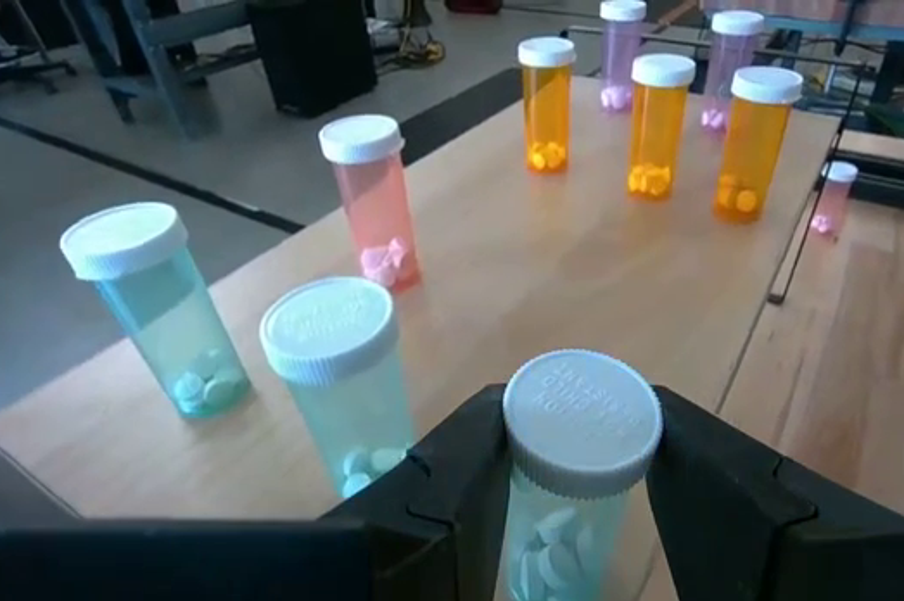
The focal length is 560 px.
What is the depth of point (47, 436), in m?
0.169
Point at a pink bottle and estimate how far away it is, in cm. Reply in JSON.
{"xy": [360, 139], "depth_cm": 18.5}
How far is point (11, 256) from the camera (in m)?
1.982
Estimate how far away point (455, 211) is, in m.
0.266
